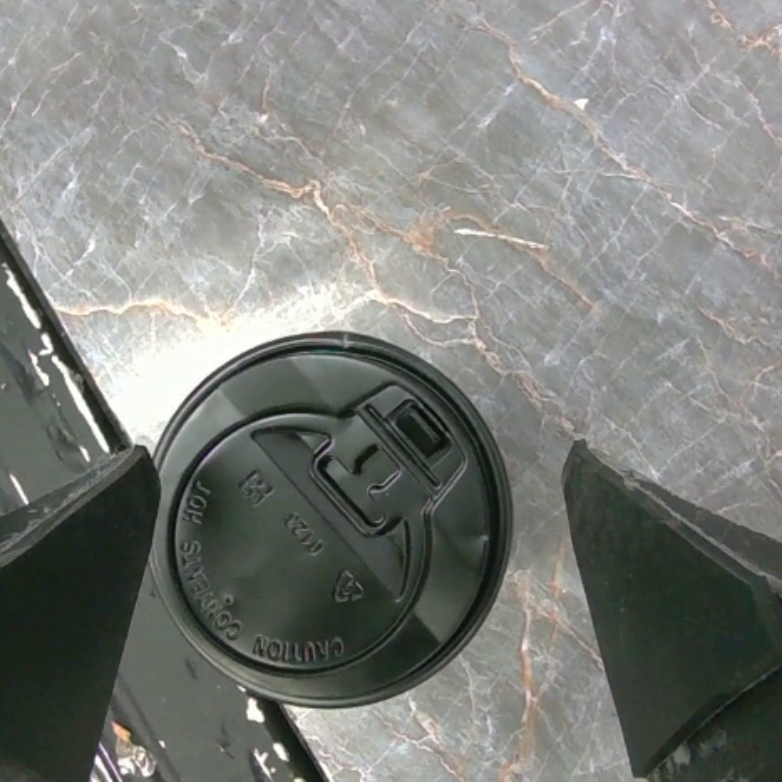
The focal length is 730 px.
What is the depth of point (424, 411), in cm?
16.3
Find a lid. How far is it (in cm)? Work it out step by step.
Pixel: (337, 513)
Edges: (332, 334), (332, 705)
Apparent size = 705 - 334 = 371 px
Actual size ≈ 8.5 cm
Depth = focal length * actual size / apparent size = 730 * 8.5 / 371 = 16.7 cm
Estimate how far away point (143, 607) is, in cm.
27.3
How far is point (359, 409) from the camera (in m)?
0.164
